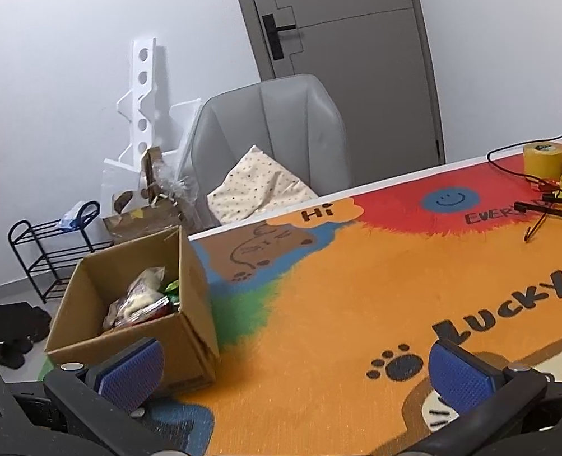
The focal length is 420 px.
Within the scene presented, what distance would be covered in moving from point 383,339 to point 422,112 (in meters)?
1.979

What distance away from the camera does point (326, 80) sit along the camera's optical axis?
6.709ft

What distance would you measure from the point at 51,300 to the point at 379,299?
2.385 metres

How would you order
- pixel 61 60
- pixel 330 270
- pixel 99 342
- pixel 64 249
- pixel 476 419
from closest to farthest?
pixel 476 419
pixel 99 342
pixel 330 270
pixel 61 60
pixel 64 249

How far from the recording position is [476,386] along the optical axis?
3.72 inches

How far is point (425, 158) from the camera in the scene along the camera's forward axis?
88.31 inches

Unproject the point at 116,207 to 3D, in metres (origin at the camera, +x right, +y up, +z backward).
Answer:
(-0.833, 0.106, -2.018)

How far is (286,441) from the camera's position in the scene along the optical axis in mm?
333

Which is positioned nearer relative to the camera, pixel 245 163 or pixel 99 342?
pixel 99 342

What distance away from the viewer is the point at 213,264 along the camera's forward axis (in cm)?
64.9

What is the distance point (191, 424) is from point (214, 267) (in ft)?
0.982

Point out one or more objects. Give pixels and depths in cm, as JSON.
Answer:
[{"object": "colourful table mat", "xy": [365, 297], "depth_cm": 48.0}, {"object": "open cardboard box", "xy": [191, 320], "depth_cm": 38.6}]

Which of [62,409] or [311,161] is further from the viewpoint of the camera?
[311,161]

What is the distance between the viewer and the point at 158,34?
6.205 feet

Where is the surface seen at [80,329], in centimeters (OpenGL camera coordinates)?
(-24.4, -12.1, -45.9)

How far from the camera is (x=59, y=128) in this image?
2.059m

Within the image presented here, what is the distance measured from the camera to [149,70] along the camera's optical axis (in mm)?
1906

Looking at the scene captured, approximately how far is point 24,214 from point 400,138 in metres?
2.279
